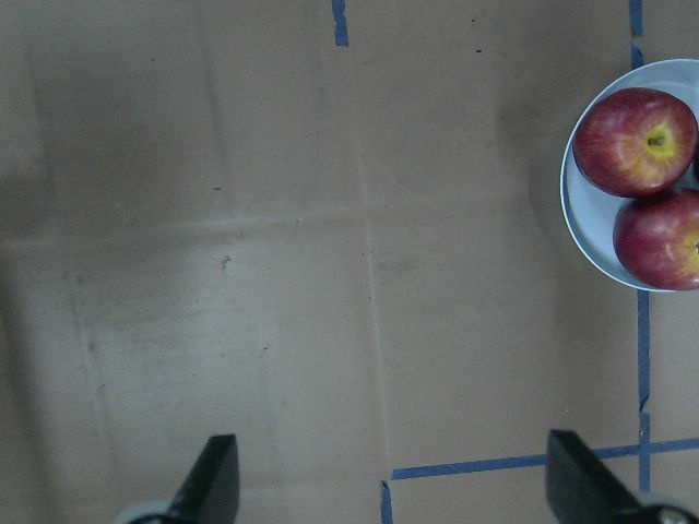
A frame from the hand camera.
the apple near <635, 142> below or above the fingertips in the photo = Above
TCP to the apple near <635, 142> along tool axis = 20.3 cm
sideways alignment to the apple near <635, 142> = Right by 18.1 cm
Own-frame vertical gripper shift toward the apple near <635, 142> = Up
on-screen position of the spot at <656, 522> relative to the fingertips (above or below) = Below
